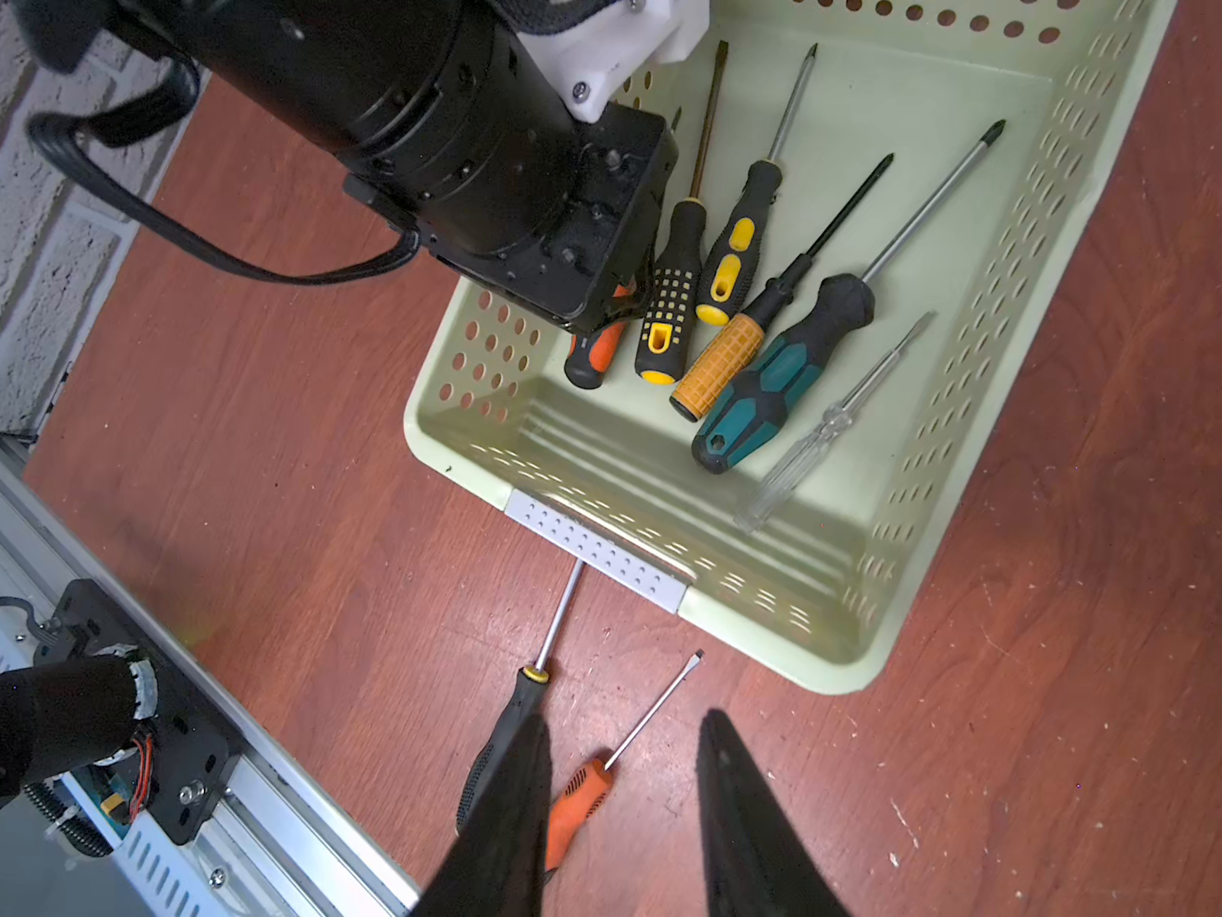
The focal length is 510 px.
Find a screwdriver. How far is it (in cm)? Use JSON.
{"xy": [741, 425], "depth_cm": 24.2}
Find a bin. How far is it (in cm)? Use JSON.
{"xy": [976, 52], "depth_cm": 25.2}
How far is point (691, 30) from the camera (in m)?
0.176
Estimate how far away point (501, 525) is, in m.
0.298
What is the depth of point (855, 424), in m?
0.251
